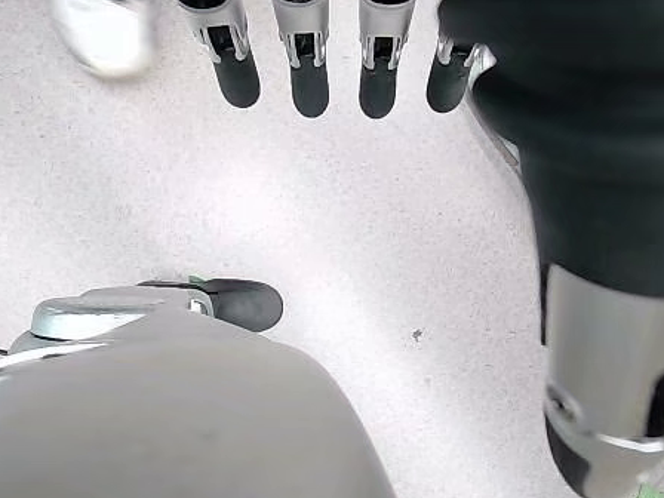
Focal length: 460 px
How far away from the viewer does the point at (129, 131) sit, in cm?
60.3 centimeters.
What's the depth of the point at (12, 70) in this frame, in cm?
58.5 centimeters.
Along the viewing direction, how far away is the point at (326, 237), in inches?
25.0 inches.
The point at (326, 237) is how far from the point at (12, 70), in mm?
429 millimeters.
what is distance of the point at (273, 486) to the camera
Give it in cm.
14.0 centimeters.
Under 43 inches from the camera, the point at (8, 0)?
Yes.
